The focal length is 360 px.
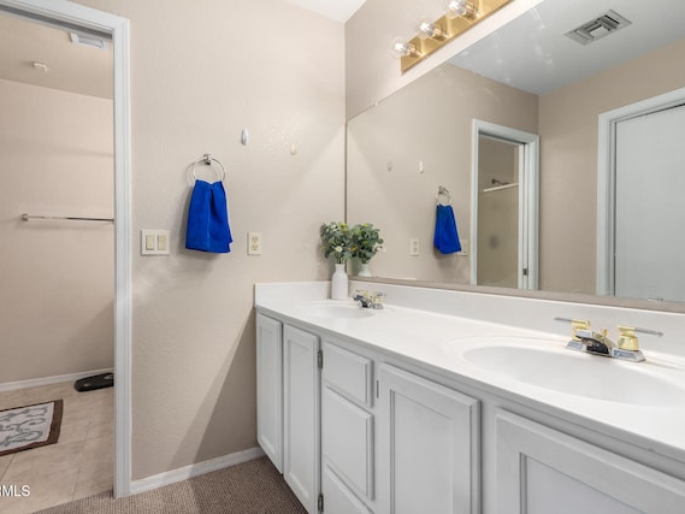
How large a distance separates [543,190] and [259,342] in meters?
1.38

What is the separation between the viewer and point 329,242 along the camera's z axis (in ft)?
6.55

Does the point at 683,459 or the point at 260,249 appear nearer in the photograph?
the point at 683,459

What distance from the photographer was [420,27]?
1624mm

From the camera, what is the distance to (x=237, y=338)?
1802 mm

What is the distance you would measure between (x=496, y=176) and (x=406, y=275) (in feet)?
2.05

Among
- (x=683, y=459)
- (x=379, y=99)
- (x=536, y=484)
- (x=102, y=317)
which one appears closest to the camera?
(x=683, y=459)

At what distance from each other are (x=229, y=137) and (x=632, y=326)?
173cm

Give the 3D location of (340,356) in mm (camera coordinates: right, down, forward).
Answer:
(-9, 316, 1141)

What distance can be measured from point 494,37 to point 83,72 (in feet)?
9.19

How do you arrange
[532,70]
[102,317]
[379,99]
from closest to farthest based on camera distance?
[532,70]
[379,99]
[102,317]

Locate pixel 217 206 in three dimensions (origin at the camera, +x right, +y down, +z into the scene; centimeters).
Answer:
(-58, -23, 165)

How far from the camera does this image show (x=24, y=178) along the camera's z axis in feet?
8.89

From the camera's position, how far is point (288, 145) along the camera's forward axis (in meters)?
1.94

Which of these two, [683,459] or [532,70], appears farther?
[532,70]

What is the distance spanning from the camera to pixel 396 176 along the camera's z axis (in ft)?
6.10

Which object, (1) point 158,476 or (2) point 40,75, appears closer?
(1) point 158,476

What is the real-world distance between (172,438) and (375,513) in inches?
43.4

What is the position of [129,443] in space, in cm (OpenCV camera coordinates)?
(-93, 81, 154)

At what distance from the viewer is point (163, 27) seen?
5.27 feet

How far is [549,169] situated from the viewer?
1.20 metres

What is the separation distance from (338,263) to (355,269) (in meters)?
0.14

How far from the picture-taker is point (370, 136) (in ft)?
6.52
